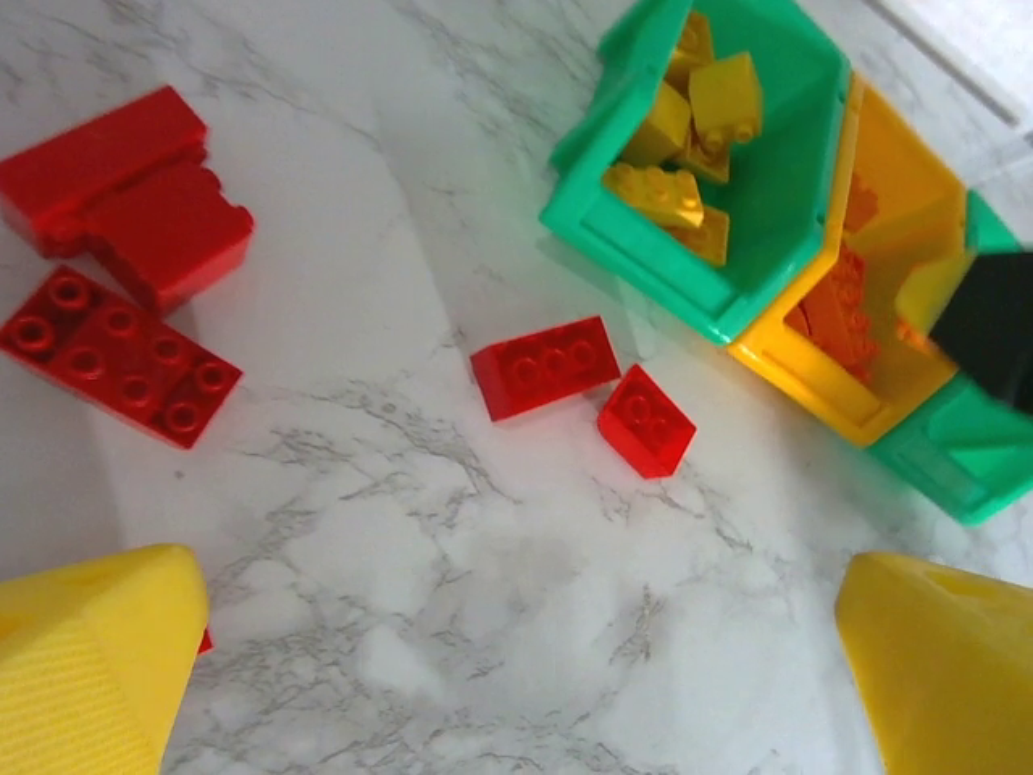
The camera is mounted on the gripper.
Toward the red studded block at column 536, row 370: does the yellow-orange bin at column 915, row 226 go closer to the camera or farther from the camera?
closer

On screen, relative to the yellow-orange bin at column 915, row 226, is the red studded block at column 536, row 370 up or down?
down

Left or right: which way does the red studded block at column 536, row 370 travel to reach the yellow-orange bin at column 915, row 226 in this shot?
right

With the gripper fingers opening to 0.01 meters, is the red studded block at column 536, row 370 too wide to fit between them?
yes

